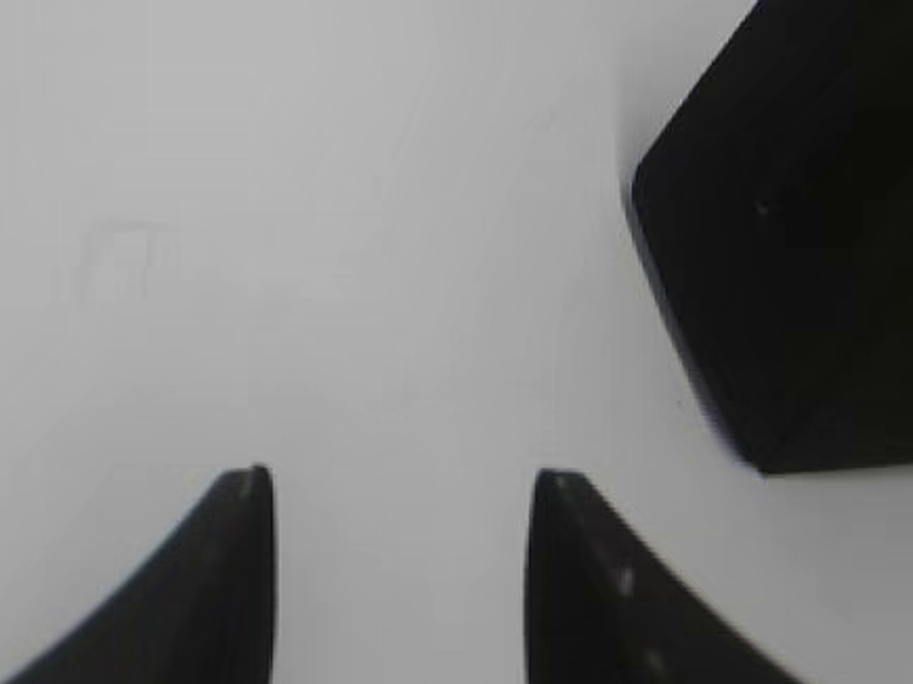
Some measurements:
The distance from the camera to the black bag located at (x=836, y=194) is 32 cm.
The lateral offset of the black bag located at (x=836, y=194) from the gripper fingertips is 13 cm right.
